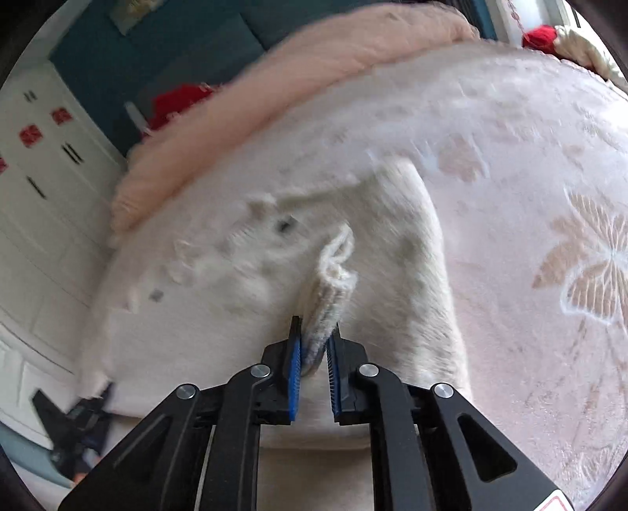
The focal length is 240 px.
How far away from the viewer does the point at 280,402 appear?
66 mm

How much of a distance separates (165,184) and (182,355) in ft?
1.980

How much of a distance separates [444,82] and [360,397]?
21.85 inches

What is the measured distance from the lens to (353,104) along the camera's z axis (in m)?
0.419

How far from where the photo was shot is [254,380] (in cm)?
7.0

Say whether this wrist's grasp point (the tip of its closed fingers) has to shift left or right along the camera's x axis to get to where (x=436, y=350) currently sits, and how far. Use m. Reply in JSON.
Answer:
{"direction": "right", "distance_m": 0.059}

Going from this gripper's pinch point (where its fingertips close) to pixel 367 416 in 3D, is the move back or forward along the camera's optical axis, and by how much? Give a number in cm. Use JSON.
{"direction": "back", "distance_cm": 6.6}

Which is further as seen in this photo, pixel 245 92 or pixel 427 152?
pixel 245 92

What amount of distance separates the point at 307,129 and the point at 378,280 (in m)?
0.383

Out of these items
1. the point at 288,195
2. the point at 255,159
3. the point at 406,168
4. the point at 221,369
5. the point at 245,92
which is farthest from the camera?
the point at 245,92

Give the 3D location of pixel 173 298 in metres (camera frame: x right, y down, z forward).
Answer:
(-0.178, 0.043, 0.265)

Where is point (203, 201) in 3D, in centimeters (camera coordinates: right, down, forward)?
(-22.7, -12.6, 44.5)

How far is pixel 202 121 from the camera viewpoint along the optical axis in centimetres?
54.8

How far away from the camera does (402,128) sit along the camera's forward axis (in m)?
0.280

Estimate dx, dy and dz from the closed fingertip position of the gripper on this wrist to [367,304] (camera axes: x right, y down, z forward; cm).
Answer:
(3.2, -1.1, 2.1)

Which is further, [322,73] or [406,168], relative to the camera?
[322,73]

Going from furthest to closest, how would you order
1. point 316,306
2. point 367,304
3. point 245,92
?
1. point 245,92
2. point 367,304
3. point 316,306

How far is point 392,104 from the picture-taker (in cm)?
34.8

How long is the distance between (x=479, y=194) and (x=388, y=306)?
0.130 metres

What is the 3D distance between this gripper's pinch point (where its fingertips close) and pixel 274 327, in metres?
0.059

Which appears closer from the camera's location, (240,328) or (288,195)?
(240,328)

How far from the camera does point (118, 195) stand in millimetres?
644

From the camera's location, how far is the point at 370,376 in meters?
0.072

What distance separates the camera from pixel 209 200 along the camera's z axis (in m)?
0.429

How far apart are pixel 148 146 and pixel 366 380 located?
1.099 m

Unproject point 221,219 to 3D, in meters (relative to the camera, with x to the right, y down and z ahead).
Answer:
(-0.139, -0.066, 0.337)

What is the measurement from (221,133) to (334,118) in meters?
0.343
